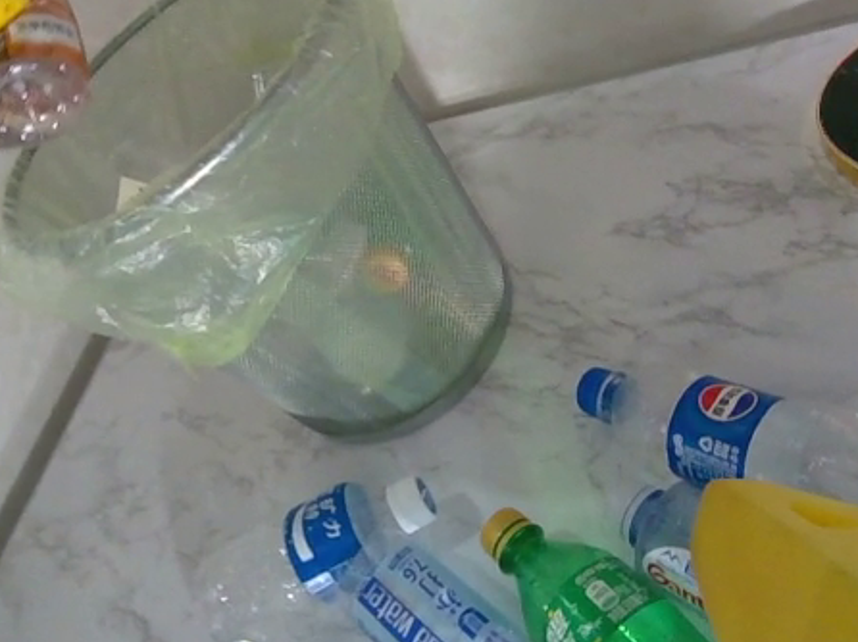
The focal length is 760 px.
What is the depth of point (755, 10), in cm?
59.4
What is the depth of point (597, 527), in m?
0.431
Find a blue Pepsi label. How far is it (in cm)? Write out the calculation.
Location: (716, 419)
Edges: (691, 481), (736, 385)
Apparent size = sqrt((736 - 691)**2 + (481 - 385)**2) = 106 px
Actual size ~ 5.4 cm
Distance = focal length * actual size / apparent size = 760 * 5.4 / 106 = 38.7 cm
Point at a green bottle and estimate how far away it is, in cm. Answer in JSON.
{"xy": [595, 614], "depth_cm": 34.7}
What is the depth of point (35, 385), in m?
0.853
